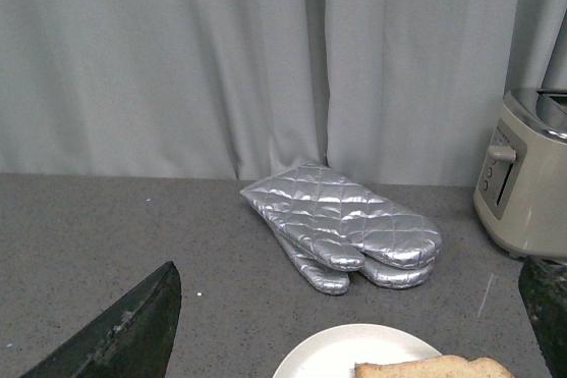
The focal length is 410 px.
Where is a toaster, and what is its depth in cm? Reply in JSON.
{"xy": [553, 198], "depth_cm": 47.0}
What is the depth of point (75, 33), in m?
0.568
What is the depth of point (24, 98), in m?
0.621
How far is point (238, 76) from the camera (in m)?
0.613
